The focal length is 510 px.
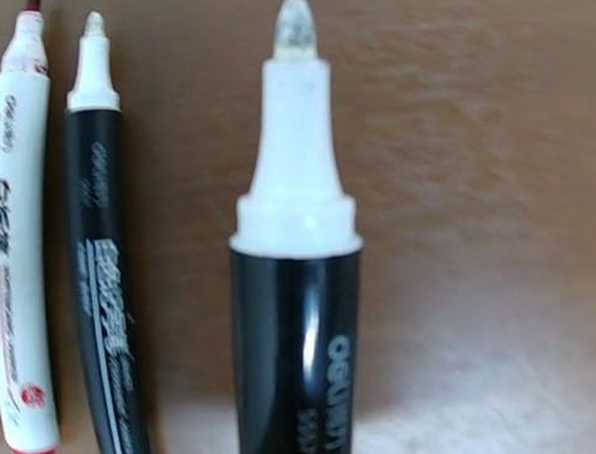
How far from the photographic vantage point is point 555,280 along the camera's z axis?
0.406 ft

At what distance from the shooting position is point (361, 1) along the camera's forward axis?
122 millimetres

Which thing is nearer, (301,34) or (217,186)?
(301,34)

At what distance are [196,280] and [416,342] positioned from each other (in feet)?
0.188

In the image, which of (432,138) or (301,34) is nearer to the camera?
(301,34)

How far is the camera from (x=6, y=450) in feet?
0.428

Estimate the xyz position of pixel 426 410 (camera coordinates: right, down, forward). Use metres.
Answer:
(0.034, 0.048, 0.126)

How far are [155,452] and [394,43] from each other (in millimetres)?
126

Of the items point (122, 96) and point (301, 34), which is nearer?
point (301, 34)

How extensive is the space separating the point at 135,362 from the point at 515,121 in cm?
11.3

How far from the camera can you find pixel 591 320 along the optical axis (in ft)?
0.407

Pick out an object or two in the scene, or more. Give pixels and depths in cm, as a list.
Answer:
- brown wooden table [522,80]: 12.2 cm
- black-barrelled plastic marker pen [297,325]: 5.5 cm

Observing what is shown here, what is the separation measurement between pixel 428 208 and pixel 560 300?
45 millimetres

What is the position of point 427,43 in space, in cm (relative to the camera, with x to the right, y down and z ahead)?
(3.3, -4.7, 12.2)

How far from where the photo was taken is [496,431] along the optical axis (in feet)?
0.413

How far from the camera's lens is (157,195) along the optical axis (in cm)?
12.6

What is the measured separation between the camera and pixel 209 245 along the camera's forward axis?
0.126 metres

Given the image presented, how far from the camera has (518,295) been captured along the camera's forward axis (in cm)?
12.4
